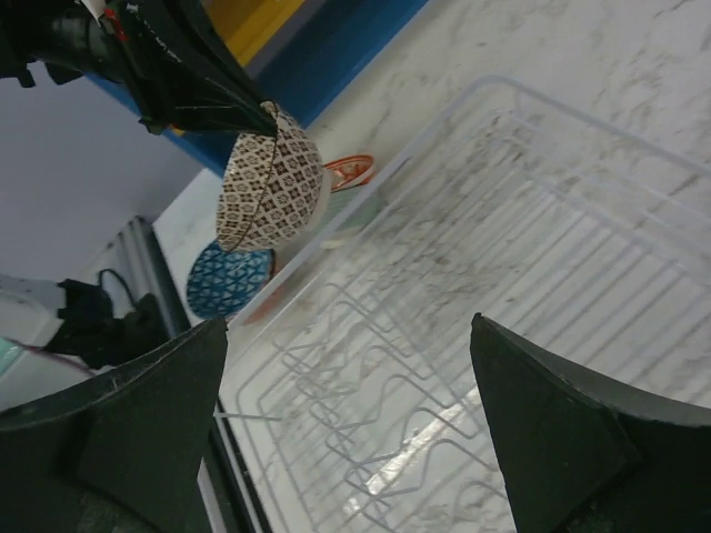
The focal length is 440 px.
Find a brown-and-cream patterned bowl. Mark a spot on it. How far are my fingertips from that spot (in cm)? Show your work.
Where the fingertips would meet: pixel (347, 328), depth: about 14.9 cm
Brown-and-cream patterned bowl: pixel (272, 185), depth: about 28.8 cm
Ahead = object depth - fingertip depth = 28.8 - 14.9 = 13.9 cm
Right of the fingertips: about -5.2 cm
Down from the fingertips: about -7.5 cm
Straight-line distance = sqrt(ahead^2 + right^2 + down^2) = sqrt(13.9^2 + (-5.2)^2 + (-7.5)^2) = 16.6 cm
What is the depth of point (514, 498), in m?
0.112
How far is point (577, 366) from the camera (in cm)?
9.9
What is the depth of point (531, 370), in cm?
10.0
